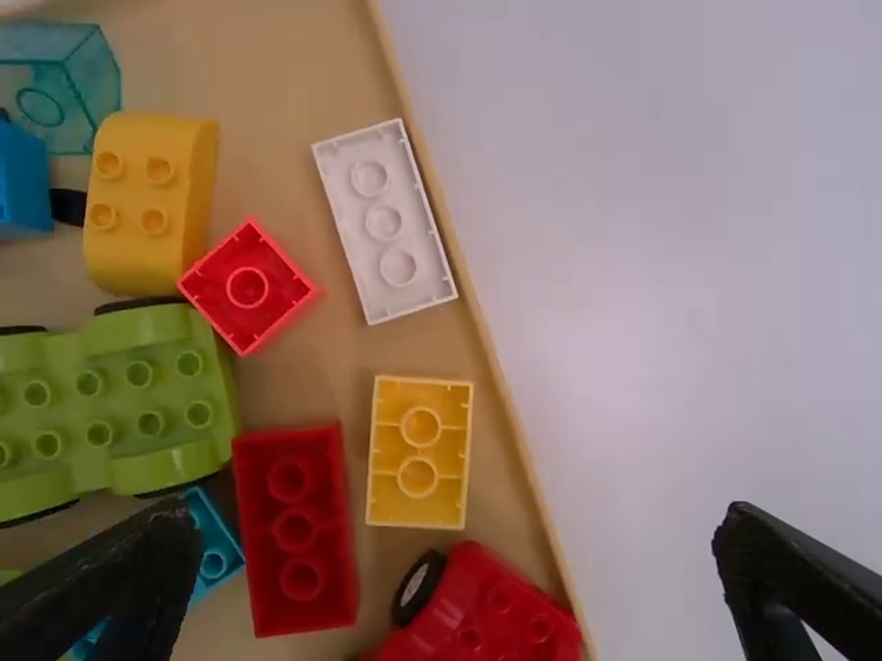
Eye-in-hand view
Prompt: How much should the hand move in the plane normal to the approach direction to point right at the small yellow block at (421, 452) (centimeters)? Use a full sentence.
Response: To center the small yellow block at (421, 452) on the tool axis, the gripper moves 1.1 centimeters to the left and 3.8 centimeters down.

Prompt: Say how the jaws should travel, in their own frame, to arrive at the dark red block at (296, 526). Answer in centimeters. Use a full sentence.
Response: In the gripper's own frame, the offset from the fingertips to the dark red block at (296, 526) is 5.1 centimeters to the left, 5.9 centimeters down and 5.8 centimeters forward.

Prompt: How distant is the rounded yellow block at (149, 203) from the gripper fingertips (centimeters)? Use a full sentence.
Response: Measured from the fingertips, the rounded yellow block at (149, 203) is 14.6 centimeters away.

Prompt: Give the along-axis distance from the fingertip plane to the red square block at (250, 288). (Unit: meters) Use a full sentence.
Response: Along the gripper's pointing direction, the red square block at (250, 288) lies ahead of the fingertips by 0.091 meters.

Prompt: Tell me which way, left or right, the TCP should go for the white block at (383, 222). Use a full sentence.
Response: With the gripper as reference, the white block at (383, 222) sits to the left.

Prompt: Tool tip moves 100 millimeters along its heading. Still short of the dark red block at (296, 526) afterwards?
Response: Nope

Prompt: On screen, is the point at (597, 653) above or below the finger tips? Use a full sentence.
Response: The point at (597, 653) appears below the finger tips in the camera image.

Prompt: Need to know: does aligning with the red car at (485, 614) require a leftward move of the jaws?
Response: Nope

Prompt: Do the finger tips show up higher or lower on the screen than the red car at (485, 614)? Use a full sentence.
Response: In the image, the finger tips appear higher than the red car at (485, 614).

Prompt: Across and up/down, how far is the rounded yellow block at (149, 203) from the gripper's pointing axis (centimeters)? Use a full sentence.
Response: To center the rounded yellow block at (149, 203) on the tool axis, the gripper moves 9.8 centimeters to the left and 3.6 centimeters up.

